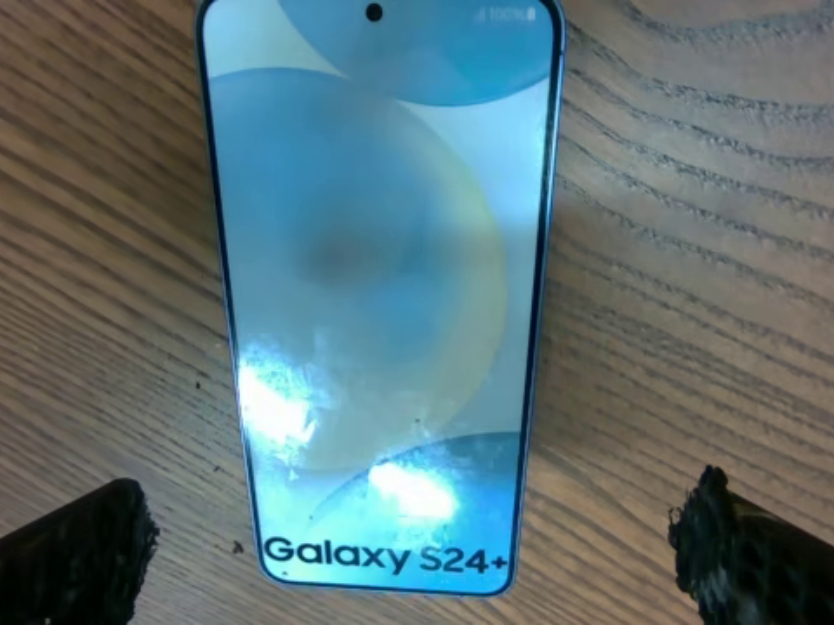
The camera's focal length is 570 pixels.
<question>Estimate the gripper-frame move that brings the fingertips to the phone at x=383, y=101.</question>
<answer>0.8 centimeters left, 6.0 centimeters up, 5.4 centimeters forward</answer>
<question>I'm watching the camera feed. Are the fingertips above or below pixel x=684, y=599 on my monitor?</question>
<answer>above</answer>
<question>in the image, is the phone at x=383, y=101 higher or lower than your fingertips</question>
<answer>higher</answer>
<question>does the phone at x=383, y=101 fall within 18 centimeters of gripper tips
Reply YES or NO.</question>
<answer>YES</answer>
